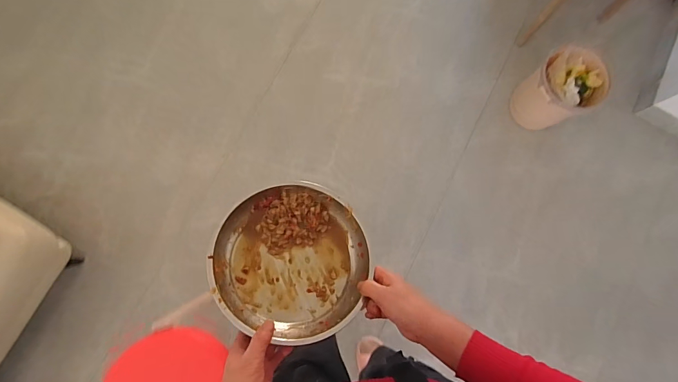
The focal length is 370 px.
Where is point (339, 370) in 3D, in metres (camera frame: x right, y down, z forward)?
(0.002, 0.356, 0.725)

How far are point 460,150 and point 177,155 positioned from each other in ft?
3.45

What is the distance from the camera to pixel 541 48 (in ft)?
4.74

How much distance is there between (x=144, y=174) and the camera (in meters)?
1.33

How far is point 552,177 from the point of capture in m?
1.40

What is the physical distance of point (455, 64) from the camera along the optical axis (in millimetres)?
1423

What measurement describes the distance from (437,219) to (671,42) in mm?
1183

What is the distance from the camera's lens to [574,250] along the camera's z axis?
1.39m

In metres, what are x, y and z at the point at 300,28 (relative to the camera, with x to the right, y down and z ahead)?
(-0.149, -0.632, 1.426)

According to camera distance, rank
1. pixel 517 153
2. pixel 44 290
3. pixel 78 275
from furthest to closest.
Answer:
pixel 517 153 → pixel 78 275 → pixel 44 290

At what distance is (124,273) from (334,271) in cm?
103.4

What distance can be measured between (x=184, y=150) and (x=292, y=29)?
24.43 inches

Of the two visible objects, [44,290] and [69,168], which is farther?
[69,168]

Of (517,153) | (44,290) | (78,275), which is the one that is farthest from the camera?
(517,153)

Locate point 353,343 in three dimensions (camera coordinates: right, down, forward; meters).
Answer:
(0.051, 0.541, 1.291)

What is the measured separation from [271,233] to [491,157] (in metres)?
1.08

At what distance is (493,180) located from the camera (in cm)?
136.4

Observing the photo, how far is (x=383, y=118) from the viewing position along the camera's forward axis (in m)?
1.38

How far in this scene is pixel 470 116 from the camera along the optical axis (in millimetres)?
1388

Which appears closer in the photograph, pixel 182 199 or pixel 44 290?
pixel 44 290

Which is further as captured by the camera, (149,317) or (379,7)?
(379,7)

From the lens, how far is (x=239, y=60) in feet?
4.56

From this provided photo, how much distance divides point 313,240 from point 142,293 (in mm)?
994
